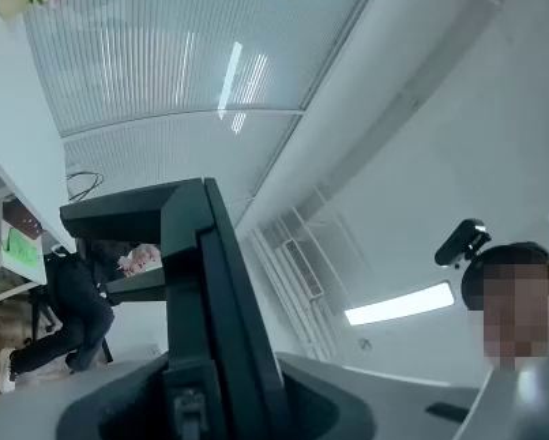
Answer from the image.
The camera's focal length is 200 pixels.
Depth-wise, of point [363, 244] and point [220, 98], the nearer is point [220, 98].
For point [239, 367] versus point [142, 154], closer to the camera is point [239, 367].
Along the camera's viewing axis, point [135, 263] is 42.8 inches out.
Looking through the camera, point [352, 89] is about 61.5 inches away.
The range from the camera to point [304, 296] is 107.1 inches.
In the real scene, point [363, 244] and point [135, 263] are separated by 94.3 inches, point to point.
